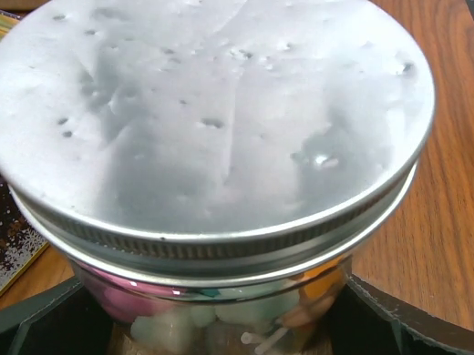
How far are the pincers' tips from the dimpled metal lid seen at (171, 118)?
9.7 centimetres.
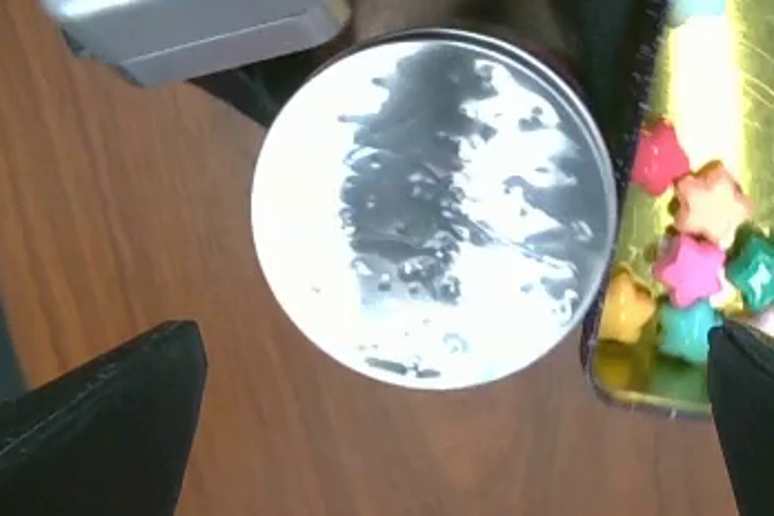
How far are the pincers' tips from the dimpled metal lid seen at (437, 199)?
5.7 centimetres.
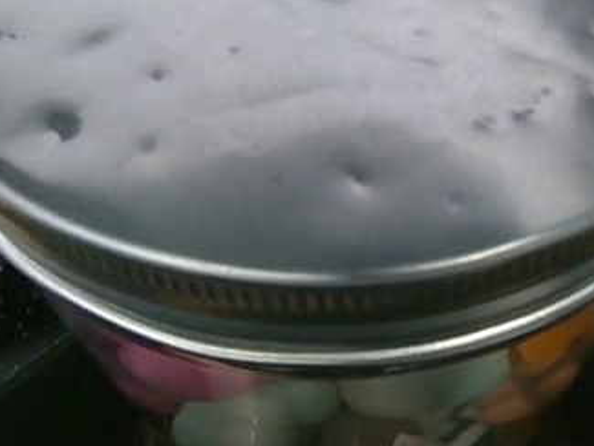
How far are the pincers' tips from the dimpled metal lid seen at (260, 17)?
9.4 centimetres.
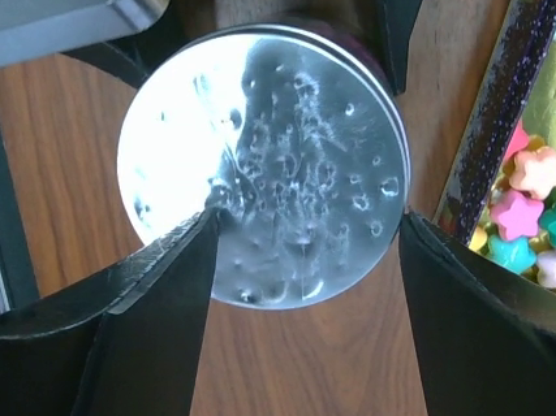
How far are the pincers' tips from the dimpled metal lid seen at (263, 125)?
3.0 centimetres.
